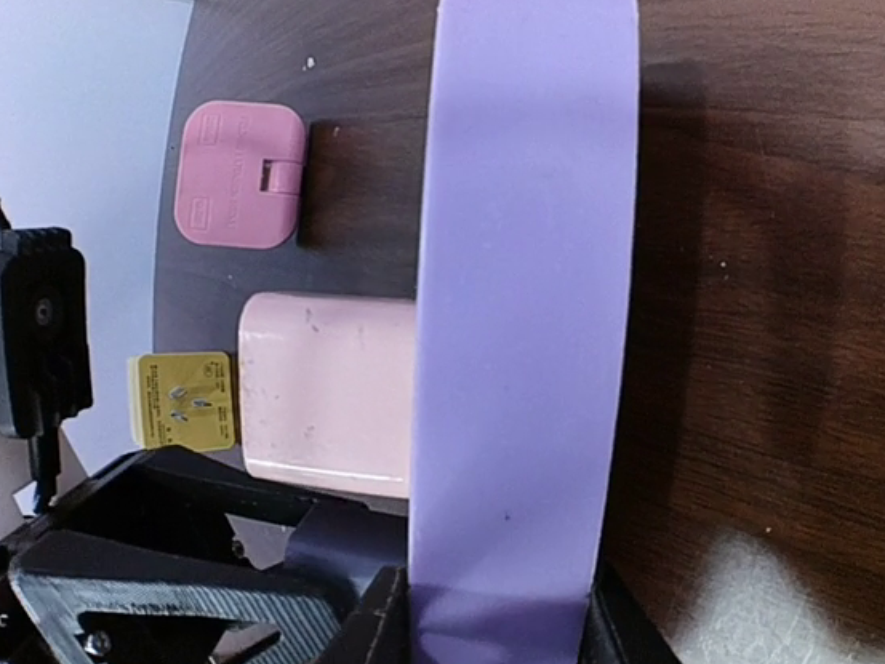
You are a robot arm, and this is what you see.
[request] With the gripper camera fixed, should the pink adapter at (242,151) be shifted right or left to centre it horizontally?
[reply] Right.
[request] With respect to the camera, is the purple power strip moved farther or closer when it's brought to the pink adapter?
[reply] Farther.
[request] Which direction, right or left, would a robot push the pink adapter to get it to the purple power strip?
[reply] Right.
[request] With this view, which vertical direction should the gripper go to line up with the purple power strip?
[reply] Up.
